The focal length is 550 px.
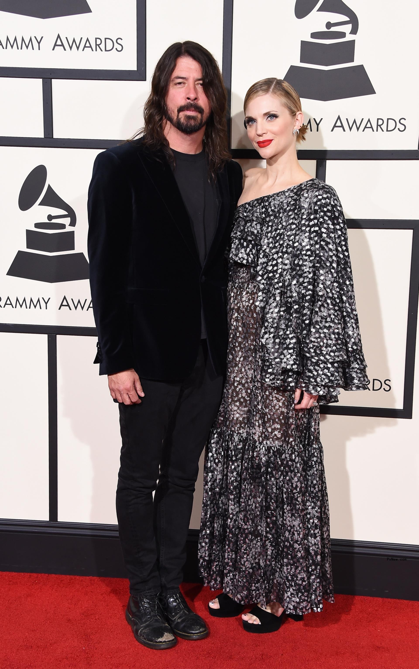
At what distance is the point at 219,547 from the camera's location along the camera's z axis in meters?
2.06

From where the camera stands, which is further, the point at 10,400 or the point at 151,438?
the point at 10,400

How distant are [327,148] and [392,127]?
10.1 inches

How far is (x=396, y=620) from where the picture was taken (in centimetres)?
215

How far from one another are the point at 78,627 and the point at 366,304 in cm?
167

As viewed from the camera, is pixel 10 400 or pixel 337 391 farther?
pixel 10 400

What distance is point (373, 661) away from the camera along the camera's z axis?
1.91 m

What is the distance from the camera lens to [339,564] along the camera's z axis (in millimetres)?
2336

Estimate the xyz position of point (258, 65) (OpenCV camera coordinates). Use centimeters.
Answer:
(19, -104, 213)

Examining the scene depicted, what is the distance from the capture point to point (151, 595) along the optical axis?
6.50 feet

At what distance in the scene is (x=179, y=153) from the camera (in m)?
1.90

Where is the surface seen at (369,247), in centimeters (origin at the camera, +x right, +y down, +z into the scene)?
(64, -35, 220)

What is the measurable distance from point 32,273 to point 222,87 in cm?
107

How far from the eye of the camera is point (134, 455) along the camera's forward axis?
6.25 ft

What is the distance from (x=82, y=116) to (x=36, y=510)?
1.71 meters

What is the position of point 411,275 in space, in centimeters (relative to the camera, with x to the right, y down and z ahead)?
(81, -24, 220)

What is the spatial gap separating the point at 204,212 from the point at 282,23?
0.85 metres

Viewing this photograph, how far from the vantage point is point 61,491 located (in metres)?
2.45

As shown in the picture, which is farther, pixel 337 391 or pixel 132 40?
pixel 132 40

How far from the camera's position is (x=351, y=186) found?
2170 millimetres

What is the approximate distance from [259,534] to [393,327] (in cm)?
98
